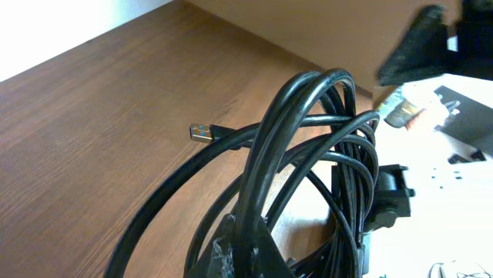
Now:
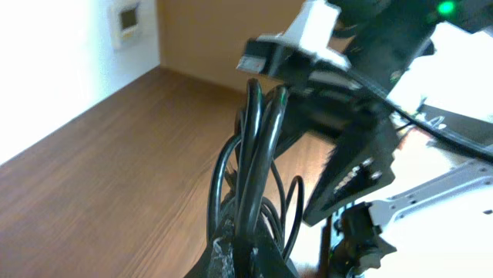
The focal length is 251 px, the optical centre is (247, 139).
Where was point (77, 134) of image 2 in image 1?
[93, 57]
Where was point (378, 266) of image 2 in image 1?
[390, 226]
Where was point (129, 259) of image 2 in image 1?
[144, 186]
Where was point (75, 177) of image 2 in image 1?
[91, 100]
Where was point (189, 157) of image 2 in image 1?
[209, 97]
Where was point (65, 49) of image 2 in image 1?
out of view
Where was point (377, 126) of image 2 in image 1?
moved
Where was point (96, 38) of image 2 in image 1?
out of view
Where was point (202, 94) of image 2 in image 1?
[225, 35]
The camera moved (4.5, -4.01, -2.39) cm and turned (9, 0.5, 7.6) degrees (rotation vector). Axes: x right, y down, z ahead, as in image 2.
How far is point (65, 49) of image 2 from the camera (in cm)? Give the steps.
Same point in image 1: out of view, so can't triangulate
Depth ≈ 61.6 cm
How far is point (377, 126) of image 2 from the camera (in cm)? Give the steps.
Same point in image 1: it moved, so can't triangulate
Depth ≈ 16.9 cm
